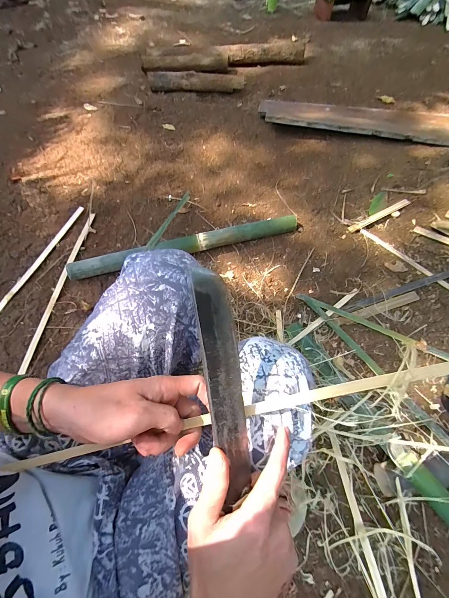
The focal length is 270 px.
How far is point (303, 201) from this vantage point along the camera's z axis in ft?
3.337

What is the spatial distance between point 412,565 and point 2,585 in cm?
71.3

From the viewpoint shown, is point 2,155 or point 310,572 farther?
point 2,155

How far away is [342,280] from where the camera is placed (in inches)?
33.25

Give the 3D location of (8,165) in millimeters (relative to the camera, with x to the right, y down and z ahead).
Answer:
(-936, -579, 1155)

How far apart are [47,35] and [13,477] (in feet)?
8.793

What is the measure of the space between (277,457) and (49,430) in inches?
8.60

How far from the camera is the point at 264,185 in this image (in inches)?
42.41

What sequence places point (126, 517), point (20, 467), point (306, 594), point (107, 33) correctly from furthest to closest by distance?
point (107, 33), point (306, 594), point (126, 517), point (20, 467)

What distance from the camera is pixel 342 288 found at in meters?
0.833

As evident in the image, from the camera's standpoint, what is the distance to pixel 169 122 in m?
1.306

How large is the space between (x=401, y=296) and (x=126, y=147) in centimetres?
123.6

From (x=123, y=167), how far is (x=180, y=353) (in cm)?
105.8

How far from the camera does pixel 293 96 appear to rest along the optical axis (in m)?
1.442

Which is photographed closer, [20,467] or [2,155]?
[20,467]

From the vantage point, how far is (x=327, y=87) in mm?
1447

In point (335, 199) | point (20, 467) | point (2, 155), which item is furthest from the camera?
point (2, 155)

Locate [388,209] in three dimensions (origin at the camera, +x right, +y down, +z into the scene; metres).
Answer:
(0.578, -0.317, 0.942)

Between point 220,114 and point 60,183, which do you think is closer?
point 60,183

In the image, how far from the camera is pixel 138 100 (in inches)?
53.74

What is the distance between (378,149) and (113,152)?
115.0 cm

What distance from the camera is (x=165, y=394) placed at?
26.3cm

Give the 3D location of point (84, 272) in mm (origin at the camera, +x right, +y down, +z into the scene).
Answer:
(-424, -81, 807)
